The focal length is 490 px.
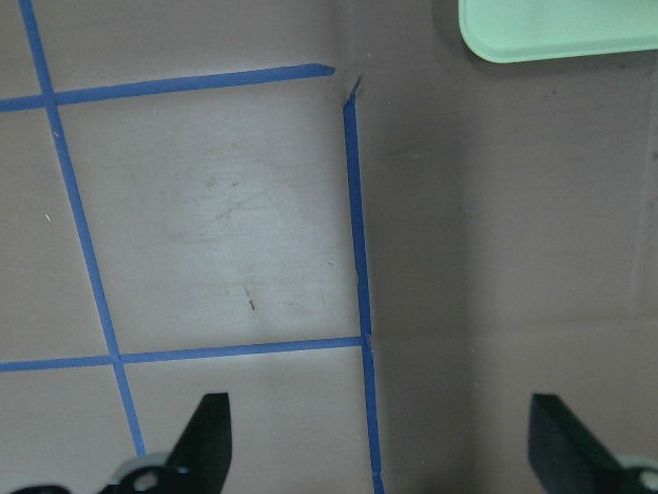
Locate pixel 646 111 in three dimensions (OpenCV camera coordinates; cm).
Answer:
(25.1, -10.7, 38.4)

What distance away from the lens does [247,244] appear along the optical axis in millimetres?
428

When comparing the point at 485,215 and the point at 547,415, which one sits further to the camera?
the point at 485,215

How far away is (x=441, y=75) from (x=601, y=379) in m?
0.319

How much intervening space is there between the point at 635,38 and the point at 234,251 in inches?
14.06

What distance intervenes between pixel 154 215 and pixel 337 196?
0.157 m

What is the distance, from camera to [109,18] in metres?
0.374

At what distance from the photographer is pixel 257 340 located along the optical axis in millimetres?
457

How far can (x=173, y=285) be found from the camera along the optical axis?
442 millimetres

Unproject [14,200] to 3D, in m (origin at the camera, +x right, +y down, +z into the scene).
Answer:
(-0.269, -0.040, 0.422)

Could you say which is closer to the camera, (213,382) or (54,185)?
(54,185)

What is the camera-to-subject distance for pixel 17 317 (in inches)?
18.03

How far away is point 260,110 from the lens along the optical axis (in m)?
0.392

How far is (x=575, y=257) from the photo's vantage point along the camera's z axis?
16.66 inches

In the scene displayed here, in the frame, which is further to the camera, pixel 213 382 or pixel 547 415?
pixel 213 382

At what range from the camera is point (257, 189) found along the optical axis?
0.412 m

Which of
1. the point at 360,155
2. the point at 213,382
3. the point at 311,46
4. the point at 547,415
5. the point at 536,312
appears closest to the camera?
the point at 547,415

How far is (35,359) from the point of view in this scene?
18.57 inches

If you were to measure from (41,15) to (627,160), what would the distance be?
47.4 centimetres

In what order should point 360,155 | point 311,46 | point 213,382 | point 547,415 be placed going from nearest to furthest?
point 547,415 → point 311,46 → point 360,155 → point 213,382

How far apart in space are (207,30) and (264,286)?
21.3 centimetres

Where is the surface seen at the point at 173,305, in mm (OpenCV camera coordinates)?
(-141, 53, 448)

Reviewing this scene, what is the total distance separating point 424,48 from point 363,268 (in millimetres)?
185
